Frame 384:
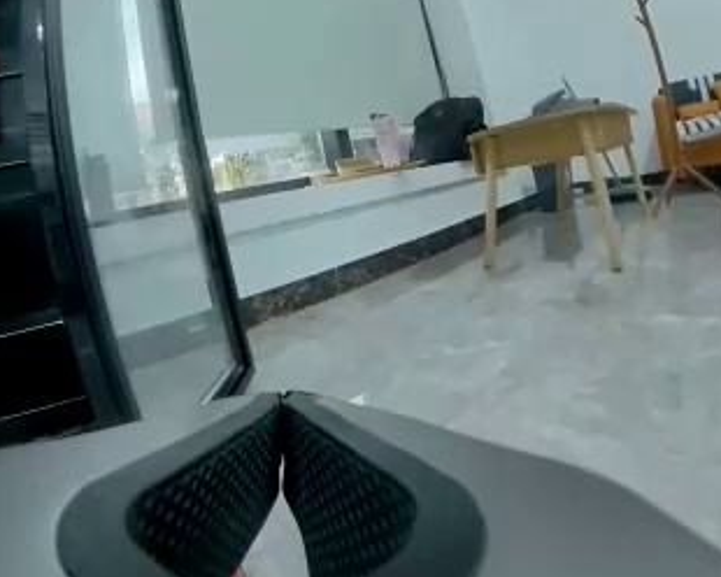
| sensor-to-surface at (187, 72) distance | 0.54 m |
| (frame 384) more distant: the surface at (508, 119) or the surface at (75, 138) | the surface at (508, 119) |
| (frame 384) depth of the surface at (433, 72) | 1.82 m |
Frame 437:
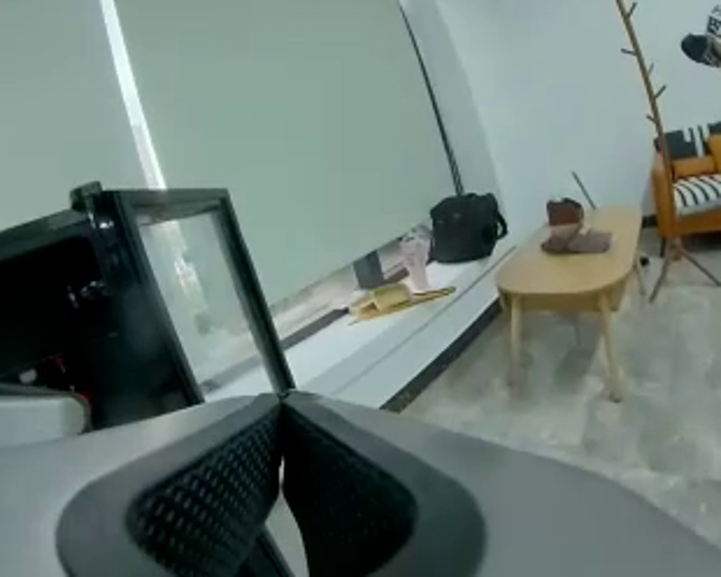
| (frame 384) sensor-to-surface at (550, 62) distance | 2.18 m |
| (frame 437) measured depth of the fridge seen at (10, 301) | 0.34 m |
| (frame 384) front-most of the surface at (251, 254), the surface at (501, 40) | the surface at (251, 254) |
